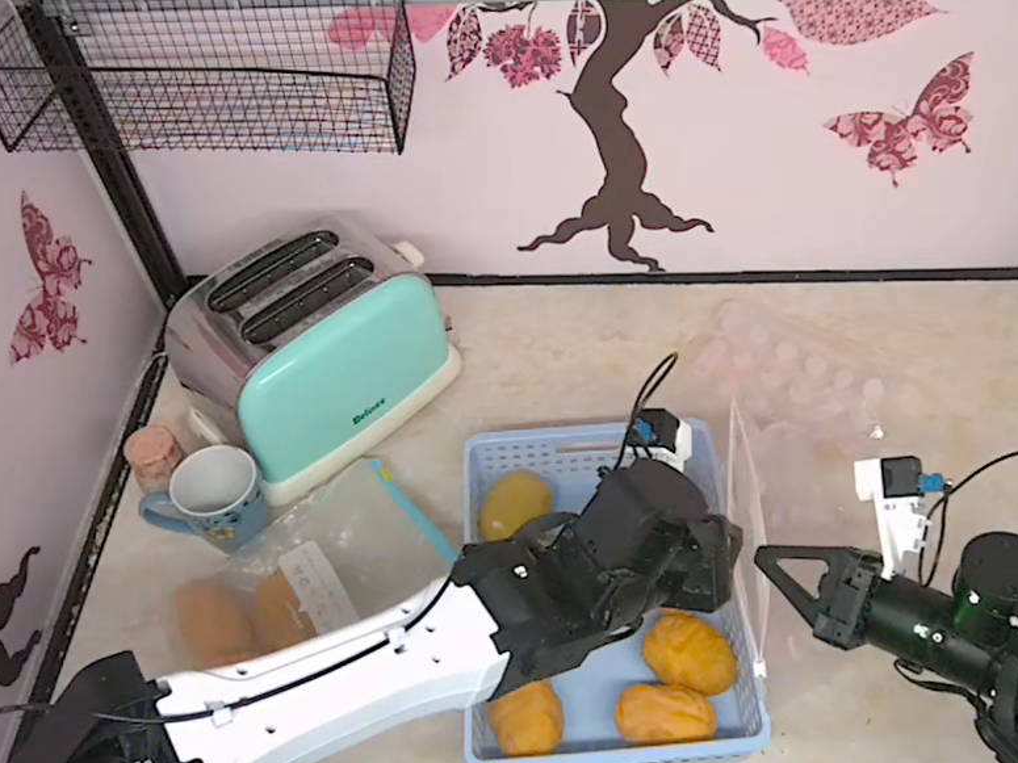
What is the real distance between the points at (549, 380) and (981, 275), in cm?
59.0
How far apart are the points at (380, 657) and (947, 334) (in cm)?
89.9
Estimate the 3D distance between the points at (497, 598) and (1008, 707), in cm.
34.1
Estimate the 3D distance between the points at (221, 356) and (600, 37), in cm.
52.1
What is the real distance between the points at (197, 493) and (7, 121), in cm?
38.3
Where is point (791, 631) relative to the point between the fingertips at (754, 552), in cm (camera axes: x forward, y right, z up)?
-2.4, 2.4, -5.7
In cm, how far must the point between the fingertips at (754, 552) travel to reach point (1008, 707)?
21.6
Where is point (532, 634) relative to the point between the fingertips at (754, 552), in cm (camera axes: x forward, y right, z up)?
-22.2, -16.6, -0.4
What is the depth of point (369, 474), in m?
0.996
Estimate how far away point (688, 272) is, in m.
1.256
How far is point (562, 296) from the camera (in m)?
1.230
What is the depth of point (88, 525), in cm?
106.4
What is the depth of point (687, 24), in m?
1.016
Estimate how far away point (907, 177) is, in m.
1.188
